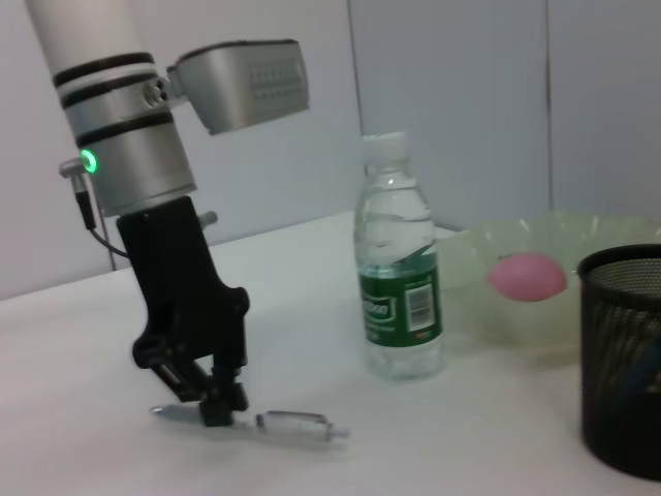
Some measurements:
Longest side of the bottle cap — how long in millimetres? 31 millimetres.
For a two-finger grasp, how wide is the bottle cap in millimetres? 17 millimetres.
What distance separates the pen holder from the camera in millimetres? 368 millimetres.
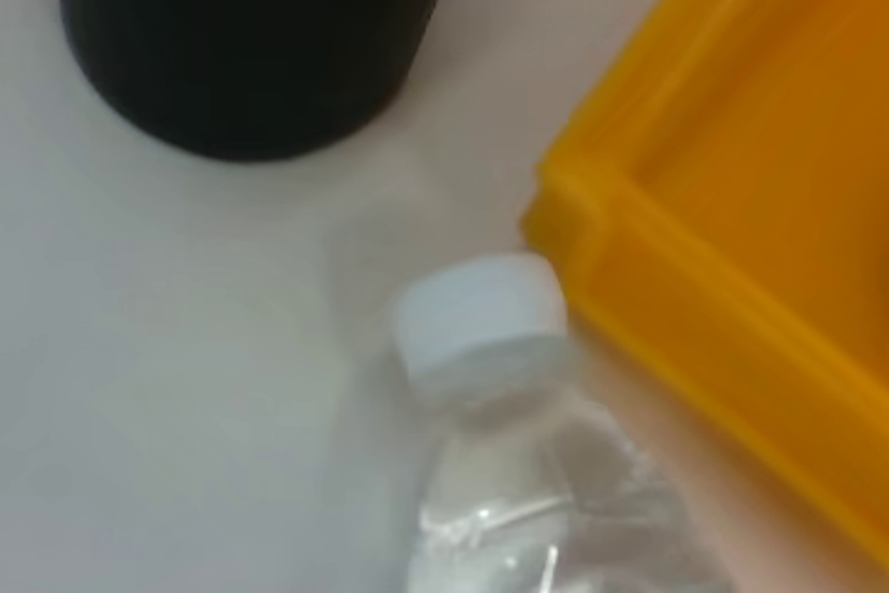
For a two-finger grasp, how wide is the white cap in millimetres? 30 millimetres.
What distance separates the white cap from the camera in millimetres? 264 millimetres.
